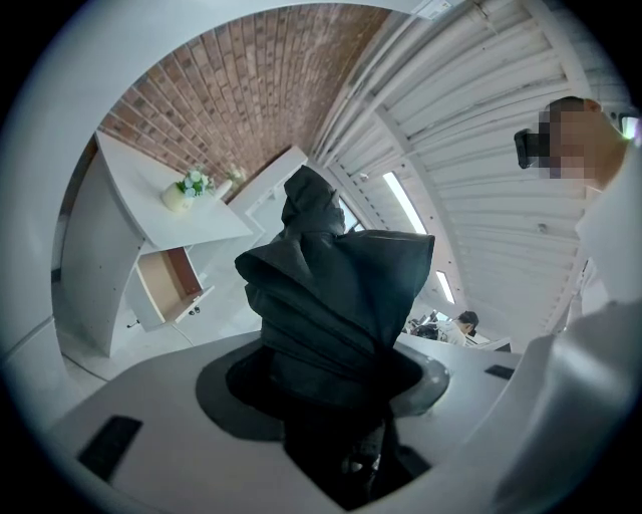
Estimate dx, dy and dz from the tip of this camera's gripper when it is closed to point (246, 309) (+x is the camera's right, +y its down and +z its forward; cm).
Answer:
(-91.5, 59.2, 152.4)

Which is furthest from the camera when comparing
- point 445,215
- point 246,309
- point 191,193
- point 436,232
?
point 436,232

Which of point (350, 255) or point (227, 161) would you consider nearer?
point (350, 255)

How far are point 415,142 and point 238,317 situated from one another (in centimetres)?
302.3

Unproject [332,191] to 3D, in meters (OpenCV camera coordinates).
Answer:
(0.007, -0.046, 0.104)

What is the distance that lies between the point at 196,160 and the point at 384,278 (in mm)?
1338

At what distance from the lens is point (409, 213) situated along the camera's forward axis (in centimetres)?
218.1

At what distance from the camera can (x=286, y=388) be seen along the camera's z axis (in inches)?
2.83

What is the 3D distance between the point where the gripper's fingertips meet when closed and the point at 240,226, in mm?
1304

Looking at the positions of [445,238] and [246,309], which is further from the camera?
[445,238]

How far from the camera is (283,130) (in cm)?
136.8

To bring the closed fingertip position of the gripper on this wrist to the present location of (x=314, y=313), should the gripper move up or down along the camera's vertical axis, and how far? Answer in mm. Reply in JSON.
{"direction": "up", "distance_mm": 24}

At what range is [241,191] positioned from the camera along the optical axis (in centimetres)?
187.6

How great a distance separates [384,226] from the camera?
381.1 cm

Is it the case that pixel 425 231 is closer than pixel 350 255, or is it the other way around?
pixel 350 255

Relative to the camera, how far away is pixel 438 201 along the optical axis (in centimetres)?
189.6

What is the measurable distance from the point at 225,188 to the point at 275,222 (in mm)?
1834

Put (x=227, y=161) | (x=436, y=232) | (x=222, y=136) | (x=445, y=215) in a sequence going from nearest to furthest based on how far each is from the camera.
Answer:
(x=222, y=136) → (x=227, y=161) → (x=445, y=215) → (x=436, y=232)

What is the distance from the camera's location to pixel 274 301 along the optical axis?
3.11 inches

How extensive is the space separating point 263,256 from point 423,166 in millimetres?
2519

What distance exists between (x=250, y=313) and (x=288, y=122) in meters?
2.19

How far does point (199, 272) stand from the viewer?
3.348ft

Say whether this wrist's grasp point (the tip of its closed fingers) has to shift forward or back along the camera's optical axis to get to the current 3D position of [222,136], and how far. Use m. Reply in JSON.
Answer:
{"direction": "forward", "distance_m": 0.682}

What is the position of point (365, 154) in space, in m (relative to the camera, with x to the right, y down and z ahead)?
(0.776, -1.841, 2.410)

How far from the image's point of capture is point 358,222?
3.96 metres

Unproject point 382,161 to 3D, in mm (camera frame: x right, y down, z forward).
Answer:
(1012, -1598, 2238)

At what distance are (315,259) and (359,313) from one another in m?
0.04
